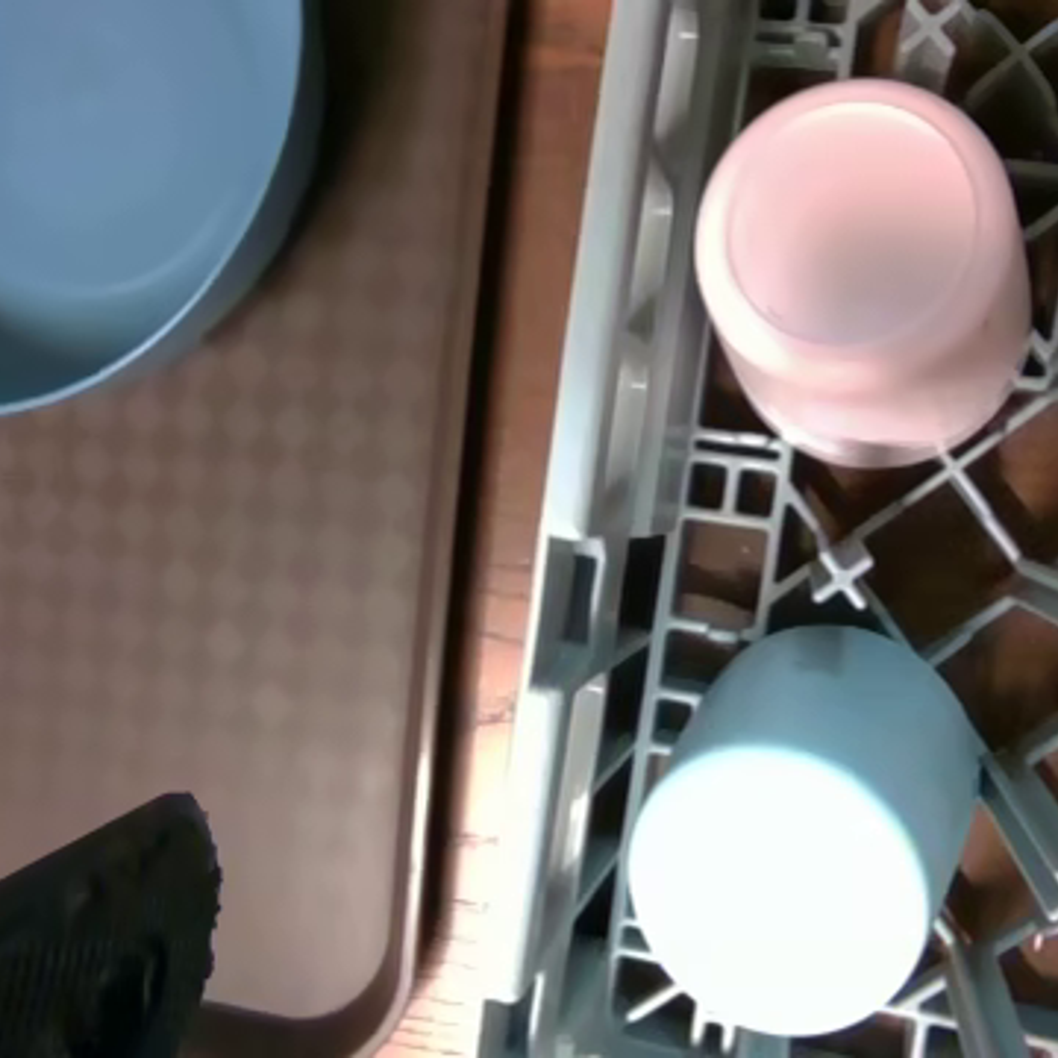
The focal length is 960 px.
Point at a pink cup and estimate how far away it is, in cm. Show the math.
Pixel: (865, 251)
Edge pixels: (710, 310), (1022, 237)
Apparent size = √((1022 - 710)² + (310 - 237)²) = 320 px
Real size ≈ 5.7 cm
Distance = focal length · real size / apparent size = 960 · 5.7 / 320 = 17.1 cm
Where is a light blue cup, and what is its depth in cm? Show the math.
Pixel: (797, 839)
Edge pixels: (672, 765), (946, 902)
Apparent size = √((946 - 672)² + (902 - 765)²) = 306 px
Real size ≈ 5.7 cm
Distance = focal length · real size / apparent size = 960 · 5.7 / 306 = 17.9 cm
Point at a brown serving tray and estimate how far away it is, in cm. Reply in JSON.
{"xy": [74, 648], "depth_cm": 31.6}
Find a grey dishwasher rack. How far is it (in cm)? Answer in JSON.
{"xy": [603, 442], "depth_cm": 18.9}
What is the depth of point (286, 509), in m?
0.302
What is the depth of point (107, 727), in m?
0.316
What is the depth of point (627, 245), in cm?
18.4
